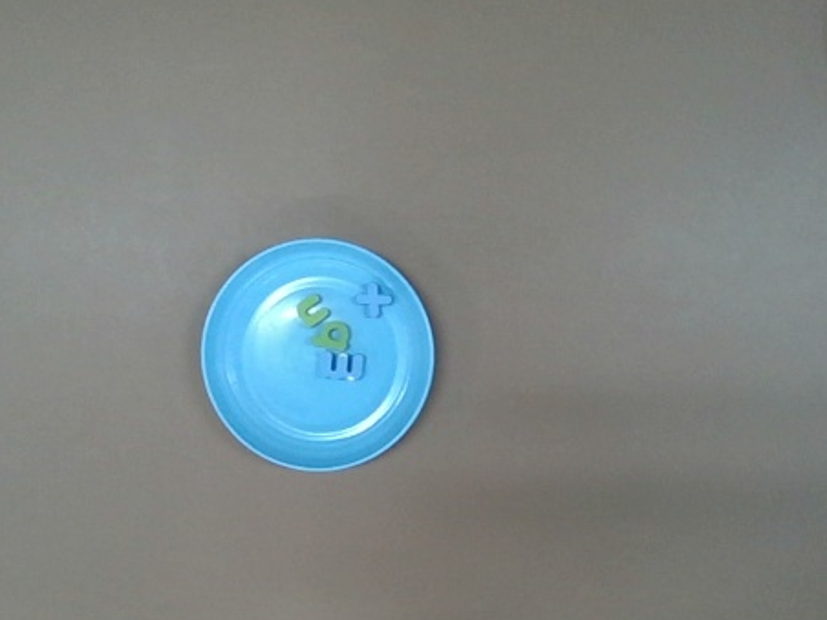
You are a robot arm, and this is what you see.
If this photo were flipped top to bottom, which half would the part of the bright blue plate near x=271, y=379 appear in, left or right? left
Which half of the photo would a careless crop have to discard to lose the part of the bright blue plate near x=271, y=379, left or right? left
